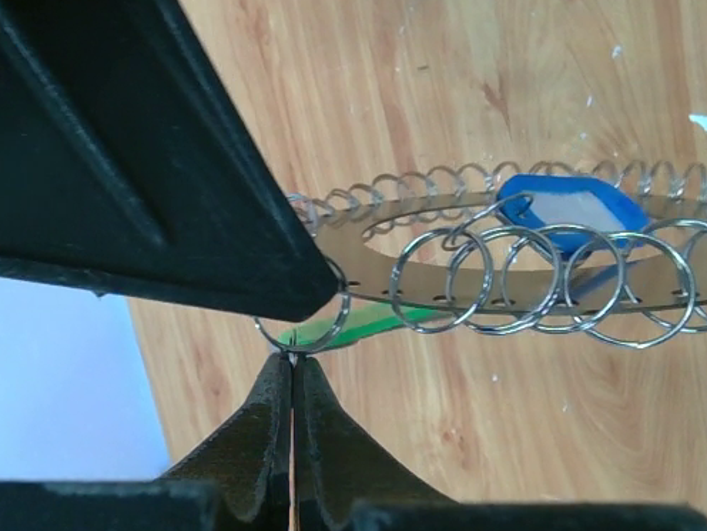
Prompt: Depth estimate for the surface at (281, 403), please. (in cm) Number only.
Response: 10.7

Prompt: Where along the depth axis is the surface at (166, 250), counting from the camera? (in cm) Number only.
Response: 11.0

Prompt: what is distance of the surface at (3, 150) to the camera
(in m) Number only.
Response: 0.095

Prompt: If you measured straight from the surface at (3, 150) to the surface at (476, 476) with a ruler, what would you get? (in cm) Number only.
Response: 33.0

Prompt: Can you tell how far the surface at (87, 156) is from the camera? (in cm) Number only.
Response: 10.0

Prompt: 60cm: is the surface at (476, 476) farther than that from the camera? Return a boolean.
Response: false

